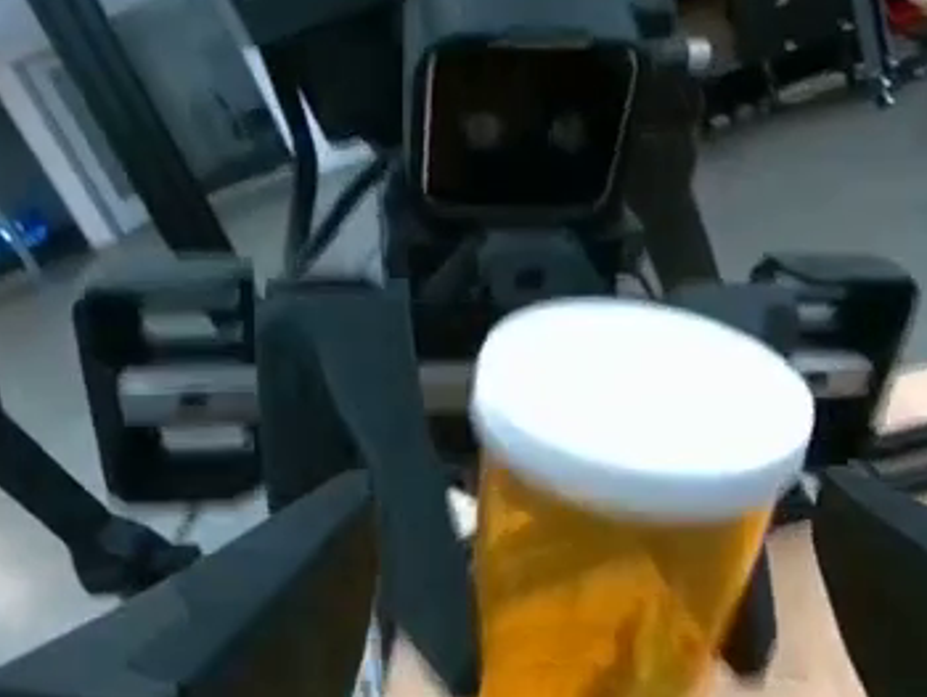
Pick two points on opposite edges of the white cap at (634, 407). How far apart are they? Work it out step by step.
Physical span ≈ 3.3 cm
Opposite edges: (476, 381), (808, 437)
Span in the image = sqrt((808 - 476)^2 + (437 - 381)^2) = 337 px
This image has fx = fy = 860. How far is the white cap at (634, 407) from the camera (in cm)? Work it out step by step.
Depth = focal length * physical span / span in the image = 860 * 3.3 / 337 = 8.4 cm
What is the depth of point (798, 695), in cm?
59.3
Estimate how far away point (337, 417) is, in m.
0.155
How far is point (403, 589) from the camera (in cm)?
12.9
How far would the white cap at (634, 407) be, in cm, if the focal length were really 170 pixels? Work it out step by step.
Depth = focal length * physical span / span in the image = 170 * 3.3 / 337 = 1.7 cm
